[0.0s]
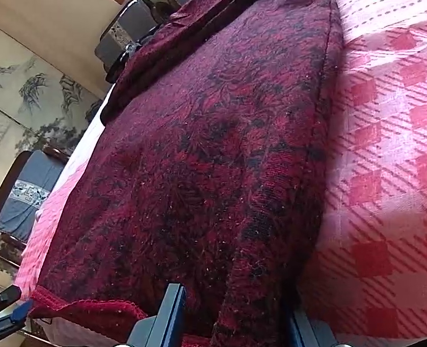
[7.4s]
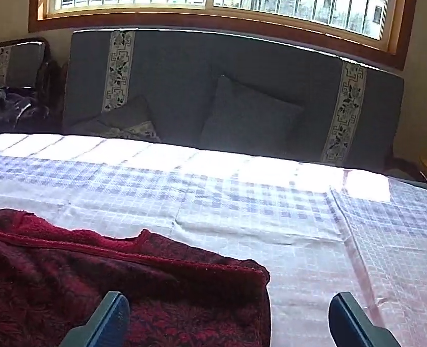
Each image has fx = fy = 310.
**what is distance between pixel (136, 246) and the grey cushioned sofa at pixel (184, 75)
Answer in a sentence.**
Pixel (136, 246) and the grey cushioned sofa at pixel (184, 75) sit about 108.2 centimetres from each other.

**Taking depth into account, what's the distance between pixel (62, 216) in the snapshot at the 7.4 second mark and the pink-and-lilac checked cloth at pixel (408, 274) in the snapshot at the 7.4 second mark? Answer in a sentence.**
The distance separating pixel (62, 216) in the snapshot at the 7.4 second mark and the pink-and-lilac checked cloth at pixel (408, 274) in the snapshot at the 7.4 second mark is roughly 46.2 centimetres.

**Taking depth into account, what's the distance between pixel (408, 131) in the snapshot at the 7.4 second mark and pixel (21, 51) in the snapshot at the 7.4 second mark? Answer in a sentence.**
From pixel (408, 131) in the snapshot at the 7.4 second mark to pixel (21, 51) in the snapshot at the 7.4 second mark it is 204.9 centimetres.

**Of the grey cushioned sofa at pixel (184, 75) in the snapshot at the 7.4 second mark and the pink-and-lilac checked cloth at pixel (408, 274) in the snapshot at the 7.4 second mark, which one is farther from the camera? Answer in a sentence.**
Measured from the camera, the farther of the pink-and-lilac checked cloth at pixel (408, 274) in the snapshot at the 7.4 second mark and the grey cushioned sofa at pixel (184, 75) in the snapshot at the 7.4 second mark is the grey cushioned sofa.

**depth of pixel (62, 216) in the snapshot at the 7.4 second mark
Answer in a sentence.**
Pixel (62, 216) in the snapshot at the 7.4 second mark is at a depth of 38.1 centimetres.

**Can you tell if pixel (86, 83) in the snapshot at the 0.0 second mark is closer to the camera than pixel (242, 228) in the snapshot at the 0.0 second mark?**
No

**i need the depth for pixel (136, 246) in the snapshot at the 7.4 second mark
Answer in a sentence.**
From where the picture was taken, pixel (136, 246) in the snapshot at the 7.4 second mark is about 31.4 centimetres away.

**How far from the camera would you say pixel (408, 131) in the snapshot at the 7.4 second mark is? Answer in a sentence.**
The depth of pixel (408, 131) in the snapshot at the 7.4 second mark is 141.3 centimetres.

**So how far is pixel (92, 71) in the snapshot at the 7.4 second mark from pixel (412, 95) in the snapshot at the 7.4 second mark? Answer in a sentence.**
From pixel (92, 71) in the snapshot at the 7.4 second mark to pixel (412, 95) in the snapshot at the 7.4 second mark it is 156.4 centimetres.

